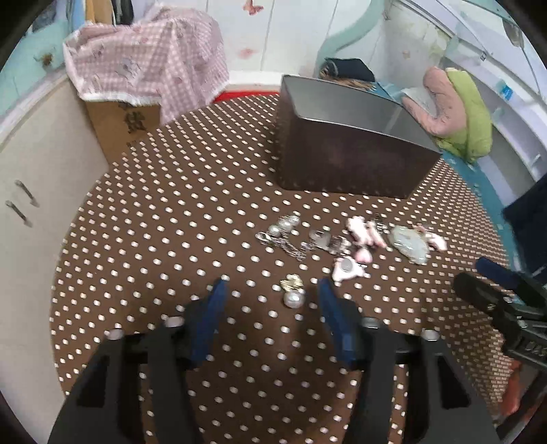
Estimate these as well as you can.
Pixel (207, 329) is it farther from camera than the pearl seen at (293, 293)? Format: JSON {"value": false}
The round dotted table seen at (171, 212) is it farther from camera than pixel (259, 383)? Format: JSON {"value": true}
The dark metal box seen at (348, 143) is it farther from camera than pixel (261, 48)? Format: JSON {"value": false}
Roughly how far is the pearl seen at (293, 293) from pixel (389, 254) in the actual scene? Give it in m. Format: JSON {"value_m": 0.091}
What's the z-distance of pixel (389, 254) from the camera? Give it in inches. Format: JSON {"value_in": 6.2}
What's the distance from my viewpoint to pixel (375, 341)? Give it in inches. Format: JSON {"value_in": 2.4}
